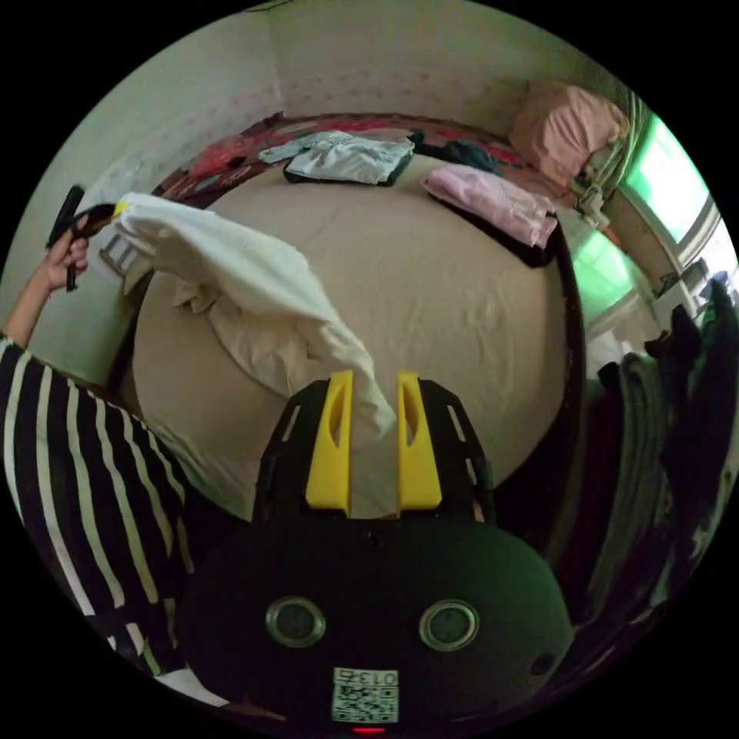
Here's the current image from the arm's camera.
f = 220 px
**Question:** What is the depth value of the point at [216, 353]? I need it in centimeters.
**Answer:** I'd estimate 31.4 centimeters.

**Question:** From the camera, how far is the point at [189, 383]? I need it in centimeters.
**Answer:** I'd say 30.4 centimeters.

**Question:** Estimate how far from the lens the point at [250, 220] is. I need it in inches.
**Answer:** 16.4 inches.

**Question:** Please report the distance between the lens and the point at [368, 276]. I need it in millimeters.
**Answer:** Roughly 336 millimeters from the viewpoint.

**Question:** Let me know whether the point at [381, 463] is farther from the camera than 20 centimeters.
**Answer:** yep

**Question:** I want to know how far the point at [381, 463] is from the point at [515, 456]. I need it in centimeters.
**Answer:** Close to 19.0 centimeters.

